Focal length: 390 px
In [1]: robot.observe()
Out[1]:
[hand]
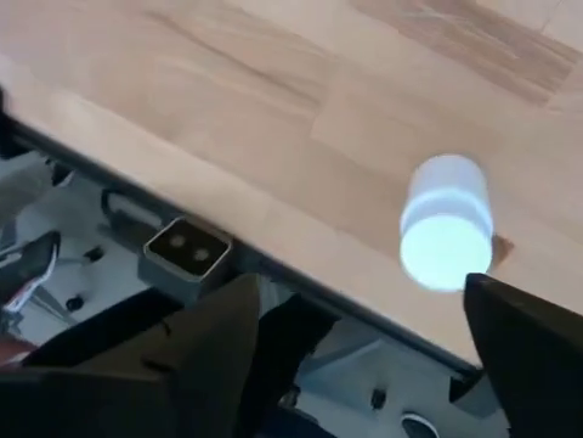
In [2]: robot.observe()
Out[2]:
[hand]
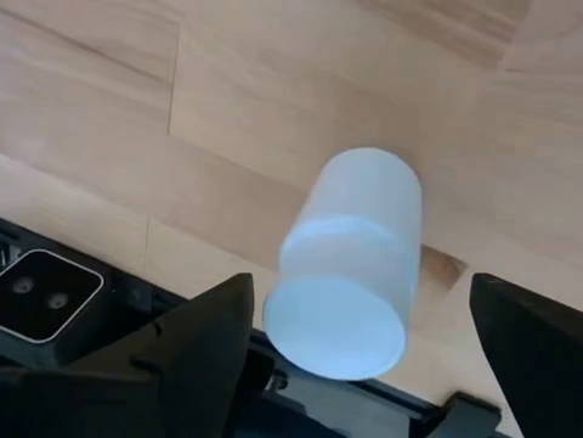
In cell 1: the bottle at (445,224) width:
1.5 inches
